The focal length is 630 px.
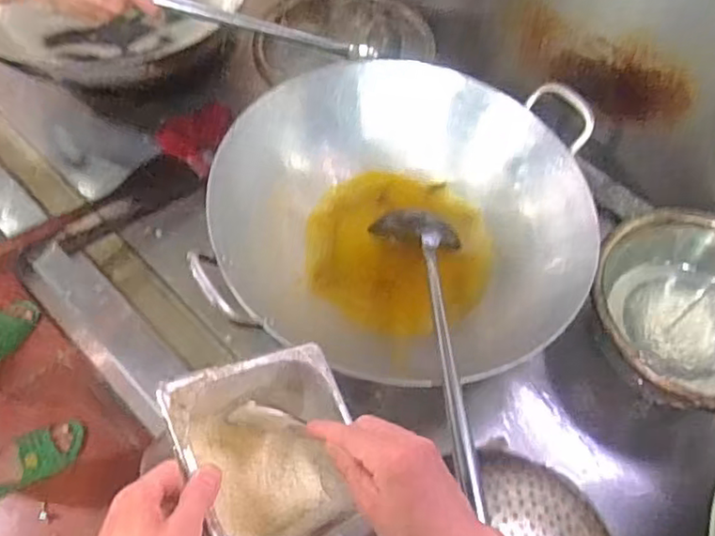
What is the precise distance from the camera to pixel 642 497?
2.544 ft

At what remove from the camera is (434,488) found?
46.7 cm

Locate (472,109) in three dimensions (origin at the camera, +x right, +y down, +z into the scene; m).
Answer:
(0.167, -0.231, 0.914)

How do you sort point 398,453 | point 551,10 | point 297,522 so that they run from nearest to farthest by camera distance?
point 398,453 < point 297,522 < point 551,10

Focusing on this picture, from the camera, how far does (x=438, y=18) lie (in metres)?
1.029

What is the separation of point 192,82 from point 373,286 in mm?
546

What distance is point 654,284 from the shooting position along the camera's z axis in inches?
35.68

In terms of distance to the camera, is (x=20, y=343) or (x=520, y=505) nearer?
(x=520, y=505)

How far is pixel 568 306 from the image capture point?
77.1cm

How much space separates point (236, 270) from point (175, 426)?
0.304m

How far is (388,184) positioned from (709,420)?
0.578 meters

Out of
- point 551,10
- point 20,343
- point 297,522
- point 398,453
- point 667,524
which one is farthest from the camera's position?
point 20,343

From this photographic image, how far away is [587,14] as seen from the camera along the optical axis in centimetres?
86.5

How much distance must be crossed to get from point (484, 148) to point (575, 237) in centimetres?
19.3

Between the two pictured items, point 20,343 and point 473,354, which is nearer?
point 473,354

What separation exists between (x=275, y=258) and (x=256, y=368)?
11.72 inches

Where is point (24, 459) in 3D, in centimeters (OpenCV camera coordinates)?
(-77.7, 44.8, 148.5)

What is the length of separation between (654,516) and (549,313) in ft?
0.935

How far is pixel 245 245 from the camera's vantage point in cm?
80.1

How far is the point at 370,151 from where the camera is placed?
0.976m

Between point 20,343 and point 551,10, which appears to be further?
point 20,343

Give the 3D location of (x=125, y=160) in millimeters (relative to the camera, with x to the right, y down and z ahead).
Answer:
(-378, -176, 1032)

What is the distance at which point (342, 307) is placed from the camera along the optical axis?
2.767 feet
